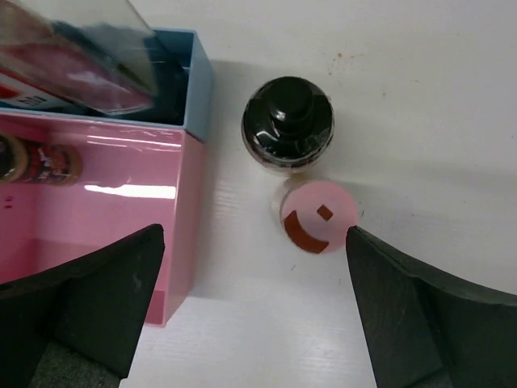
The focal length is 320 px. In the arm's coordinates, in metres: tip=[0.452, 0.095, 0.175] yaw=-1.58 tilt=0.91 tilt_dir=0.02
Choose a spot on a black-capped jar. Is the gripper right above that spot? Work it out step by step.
Black-capped jar: at (287, 119)
Spot straight below the gripper: (267, 217)
Offset right in the picture: about 0.017 m
Offset up in the picture: about 0.059 m
Picture right, in the arm's axes = (cos(yaw), sin(yaw)) = (cos(-1.58), sin(-1.58)) = (-0.009, -1.000)
Picture up, in the arm's axes = (-sin(yaw), cos(yaw)) = (1.000, -0.009)
Move = offset right * picture right + offset up * picture up = 0.017 * (-0.009, -1.000) + 0.059 * (1.000, -0.009) = (0.059, -0.018) m
Target = tip + move = (0.452, 0.095) + (0.059, -0.018) = (0.511, 0.077) m
Length of the move = sqrt(0.059^2 + (-0.018)^2) = 0.062 m
Lined up (within 0.02 m)? 0.062 >= 0.02, so no
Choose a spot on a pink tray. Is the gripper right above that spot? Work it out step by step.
Pink tray: at (142, 175)
Spot straight below the gripper: (267, 217)
Offset right in the picture: about -0.119 m
Offset up in the picture: about 0.040 m
Picture right, in the arm's axes = (cos(yaw), sin(yaw)) = (cos(-1.58), sin(-1.58)) = (-0.009, -1.000)
Picture up, in the arm's axes = (-sin(yaw), cos(yaw)) = (1.000, -0.009)
Move = offset right * picture right + offset up * picture up = -0.119 * (-0.009, -1.000) + 0.040 * (1.000, -0.009) = (0.041, 0.119) m
Target = tip + move = (0.452, 0.095) + (0.041, 0.119) = (0.493, 0.214) m
Length of the move = sqrt(0.041^2 + 0.119^2) = 0.126 m
Lined up (within 0.02 m)? 0.126 >= 0.02, so no
